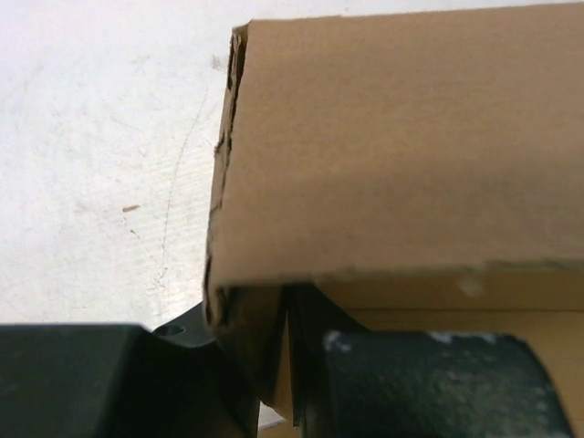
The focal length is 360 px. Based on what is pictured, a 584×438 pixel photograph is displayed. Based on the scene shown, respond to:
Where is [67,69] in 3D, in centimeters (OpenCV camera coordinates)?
(-17.7, -12.2, 28.3)

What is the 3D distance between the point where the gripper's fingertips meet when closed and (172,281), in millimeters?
113

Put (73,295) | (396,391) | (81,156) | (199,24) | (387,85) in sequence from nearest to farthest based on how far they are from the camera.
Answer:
1. (396,391)
2. (387,85)
3. (73,295)
4. (81,156)
5. (199,24)

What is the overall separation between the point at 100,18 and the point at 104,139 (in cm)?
11.2

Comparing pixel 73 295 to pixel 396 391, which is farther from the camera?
pixel 73 295

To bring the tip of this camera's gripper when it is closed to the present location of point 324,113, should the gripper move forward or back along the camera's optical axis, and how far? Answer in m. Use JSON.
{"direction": "back", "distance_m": 0.069}

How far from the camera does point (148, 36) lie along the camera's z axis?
11.23 inches

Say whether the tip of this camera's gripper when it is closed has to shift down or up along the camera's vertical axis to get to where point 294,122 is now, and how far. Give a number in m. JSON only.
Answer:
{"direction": "up", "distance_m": 0.039}

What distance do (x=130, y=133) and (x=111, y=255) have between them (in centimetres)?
9.1

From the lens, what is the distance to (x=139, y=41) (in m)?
0.285

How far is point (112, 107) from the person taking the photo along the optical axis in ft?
0.889

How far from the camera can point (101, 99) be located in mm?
274

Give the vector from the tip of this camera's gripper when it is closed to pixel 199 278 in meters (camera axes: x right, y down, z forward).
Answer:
(-0.054, 0.019, 0.084)

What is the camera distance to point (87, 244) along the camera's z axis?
0.245 meters

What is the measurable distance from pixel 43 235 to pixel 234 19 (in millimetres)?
216

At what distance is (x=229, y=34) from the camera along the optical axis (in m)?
0.280

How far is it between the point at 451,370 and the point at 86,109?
1.024 ft

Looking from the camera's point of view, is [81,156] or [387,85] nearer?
[387,85]

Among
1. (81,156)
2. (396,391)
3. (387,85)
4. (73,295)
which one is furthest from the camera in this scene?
(81,156)

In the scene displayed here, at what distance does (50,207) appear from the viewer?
0.254 m

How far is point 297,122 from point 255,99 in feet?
0.048

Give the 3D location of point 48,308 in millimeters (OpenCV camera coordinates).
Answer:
(-160, 57, 235)

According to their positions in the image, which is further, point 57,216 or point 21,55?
point 21,55

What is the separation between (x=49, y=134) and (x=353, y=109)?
10.86 inches

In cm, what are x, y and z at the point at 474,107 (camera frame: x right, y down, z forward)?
(4.1, -2.5, 7.8)

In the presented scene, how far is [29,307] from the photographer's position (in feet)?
0.776

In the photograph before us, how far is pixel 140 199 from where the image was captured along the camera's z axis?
0.821ft
